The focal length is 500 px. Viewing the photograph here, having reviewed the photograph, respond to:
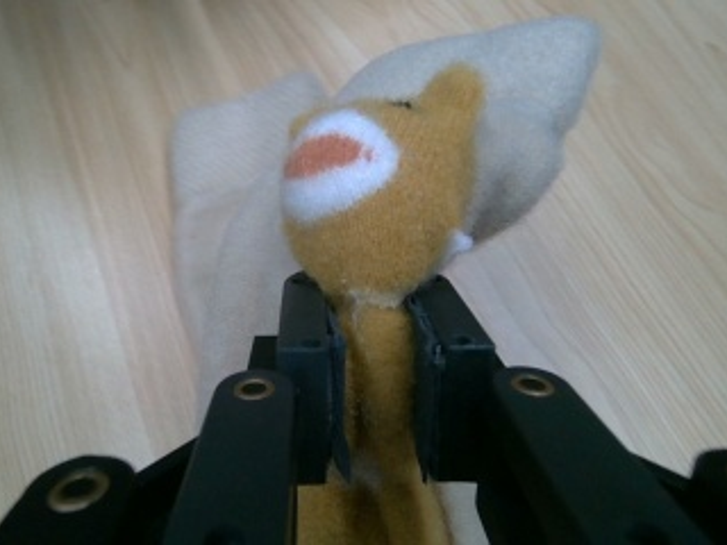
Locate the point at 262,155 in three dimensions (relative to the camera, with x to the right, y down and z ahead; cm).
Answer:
(-4.9, -5.6, 23.5)

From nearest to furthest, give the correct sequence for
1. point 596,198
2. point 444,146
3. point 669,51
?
point 444,146 < point 596,198 < point 669,51

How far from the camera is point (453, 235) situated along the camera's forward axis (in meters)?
0.090

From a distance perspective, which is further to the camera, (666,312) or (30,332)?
(666,312)

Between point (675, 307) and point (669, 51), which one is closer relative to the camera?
point (675, 307)

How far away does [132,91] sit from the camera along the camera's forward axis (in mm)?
241

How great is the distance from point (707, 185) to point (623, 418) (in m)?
0.126

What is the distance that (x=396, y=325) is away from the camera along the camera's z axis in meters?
0.090

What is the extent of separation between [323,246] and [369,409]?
0.031 metres

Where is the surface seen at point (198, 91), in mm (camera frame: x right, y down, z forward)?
(-84, -92, 245)

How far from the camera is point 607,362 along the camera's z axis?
0.220 m

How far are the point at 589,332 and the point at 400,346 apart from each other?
0.532ft

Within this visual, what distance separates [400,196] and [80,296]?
177 millimetres

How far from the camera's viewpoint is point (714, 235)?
24.6 cm

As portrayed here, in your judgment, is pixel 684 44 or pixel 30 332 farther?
pixel 684 44

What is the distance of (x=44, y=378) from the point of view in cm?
19.1

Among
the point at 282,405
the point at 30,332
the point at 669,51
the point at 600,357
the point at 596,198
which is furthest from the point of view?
the point at 669,51

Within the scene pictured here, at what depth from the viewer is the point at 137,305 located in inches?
8.07

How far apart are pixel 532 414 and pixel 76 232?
0.215 metres

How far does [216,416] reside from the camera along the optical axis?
0.062 metres

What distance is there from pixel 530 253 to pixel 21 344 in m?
0.226

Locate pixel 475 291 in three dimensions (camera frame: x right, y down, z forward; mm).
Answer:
(49, 8, 224)

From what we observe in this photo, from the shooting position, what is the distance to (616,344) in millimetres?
223
